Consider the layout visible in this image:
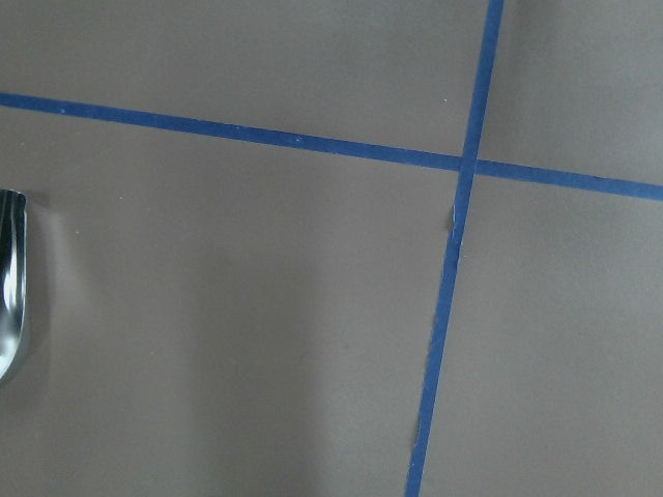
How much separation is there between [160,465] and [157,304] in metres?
0.120

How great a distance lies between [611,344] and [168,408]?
317 millimetres

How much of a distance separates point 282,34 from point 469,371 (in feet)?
0.878

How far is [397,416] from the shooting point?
341mm

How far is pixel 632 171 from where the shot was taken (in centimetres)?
32.2

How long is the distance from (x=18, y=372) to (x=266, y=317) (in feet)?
0.628

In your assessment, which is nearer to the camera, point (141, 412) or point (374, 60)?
point (374, 60)

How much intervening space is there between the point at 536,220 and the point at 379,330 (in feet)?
0.432

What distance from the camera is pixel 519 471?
1.111 ft

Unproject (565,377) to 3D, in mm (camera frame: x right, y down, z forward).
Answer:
(162, 91, 333)

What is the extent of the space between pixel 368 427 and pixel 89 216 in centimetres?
25.1

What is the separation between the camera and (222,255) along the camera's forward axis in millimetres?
341

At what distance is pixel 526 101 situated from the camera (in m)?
0.324

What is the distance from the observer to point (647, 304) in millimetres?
327

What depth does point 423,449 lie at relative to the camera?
0.341 meters

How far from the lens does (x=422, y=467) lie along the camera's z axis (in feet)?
1.123

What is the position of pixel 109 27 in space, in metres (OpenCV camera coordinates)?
(-0.157, -0.154, 0.336)

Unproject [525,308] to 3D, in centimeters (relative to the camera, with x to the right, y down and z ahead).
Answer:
(13.4, 4.2, 33.2)

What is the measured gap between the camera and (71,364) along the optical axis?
0.352 meters

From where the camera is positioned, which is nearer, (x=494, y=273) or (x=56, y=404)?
(x=494, y=273)
